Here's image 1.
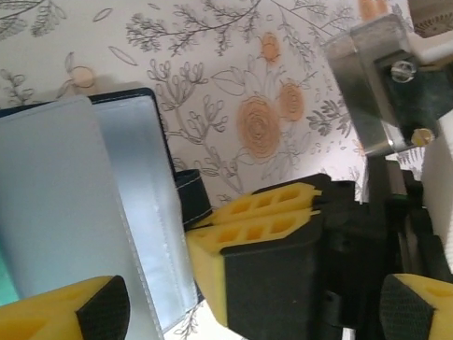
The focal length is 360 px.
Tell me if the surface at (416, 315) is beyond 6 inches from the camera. No.
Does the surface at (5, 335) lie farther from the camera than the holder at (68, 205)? No.
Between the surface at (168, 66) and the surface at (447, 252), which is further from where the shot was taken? The surface at (168, 66).
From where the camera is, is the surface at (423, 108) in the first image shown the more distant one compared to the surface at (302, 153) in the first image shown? No.
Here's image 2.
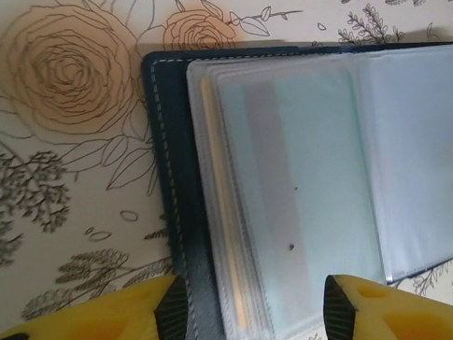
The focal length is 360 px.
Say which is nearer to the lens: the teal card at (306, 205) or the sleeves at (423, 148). The teal card.
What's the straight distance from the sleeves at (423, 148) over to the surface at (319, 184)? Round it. ~2 inches.
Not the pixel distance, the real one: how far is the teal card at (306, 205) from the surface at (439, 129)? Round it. ~3 inches.
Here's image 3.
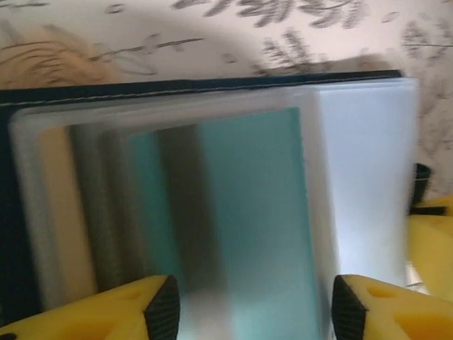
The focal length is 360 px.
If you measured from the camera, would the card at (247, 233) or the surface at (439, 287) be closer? The card at (247, 233).
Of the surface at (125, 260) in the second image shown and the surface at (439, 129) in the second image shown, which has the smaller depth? The surface at (125, 260) in the second image shown.
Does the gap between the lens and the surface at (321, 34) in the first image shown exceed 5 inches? Yes.
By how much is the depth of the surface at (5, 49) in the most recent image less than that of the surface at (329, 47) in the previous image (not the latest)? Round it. 2 inches.
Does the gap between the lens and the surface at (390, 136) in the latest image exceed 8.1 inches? No.
